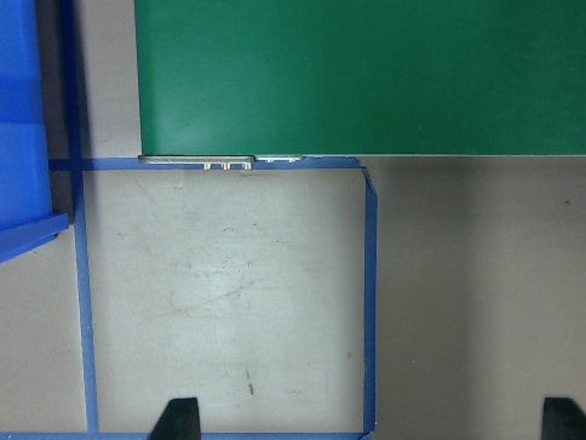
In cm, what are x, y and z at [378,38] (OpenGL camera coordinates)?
(5.7, 12.1, -36.7)

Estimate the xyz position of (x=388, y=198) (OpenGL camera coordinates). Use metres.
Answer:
(0.077, 0.018, -0.451)

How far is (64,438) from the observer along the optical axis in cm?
50.7

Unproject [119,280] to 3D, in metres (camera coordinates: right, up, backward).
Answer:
(-0.144, -0.050, -0.479)

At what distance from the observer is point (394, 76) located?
14.56 inches

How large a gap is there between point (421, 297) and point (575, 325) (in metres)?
0.13

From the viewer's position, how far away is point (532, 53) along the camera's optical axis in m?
0.36

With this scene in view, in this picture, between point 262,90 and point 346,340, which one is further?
point 346,340

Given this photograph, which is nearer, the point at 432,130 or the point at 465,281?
the point at 432,130

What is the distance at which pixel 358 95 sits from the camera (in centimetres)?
37.3

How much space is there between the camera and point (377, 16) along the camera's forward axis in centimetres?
36.5

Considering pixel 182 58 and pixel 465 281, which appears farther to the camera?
pixel 465 281

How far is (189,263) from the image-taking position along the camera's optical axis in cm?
47.2

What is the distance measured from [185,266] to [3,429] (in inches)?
8.69

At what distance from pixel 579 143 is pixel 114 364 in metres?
0.41

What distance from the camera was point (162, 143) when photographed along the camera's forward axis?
1.271 ft

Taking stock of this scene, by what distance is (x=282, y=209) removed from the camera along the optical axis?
45.9 cm

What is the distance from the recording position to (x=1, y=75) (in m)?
0.40

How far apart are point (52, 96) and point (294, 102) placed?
0.21 meters

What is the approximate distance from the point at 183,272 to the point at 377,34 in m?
0.25
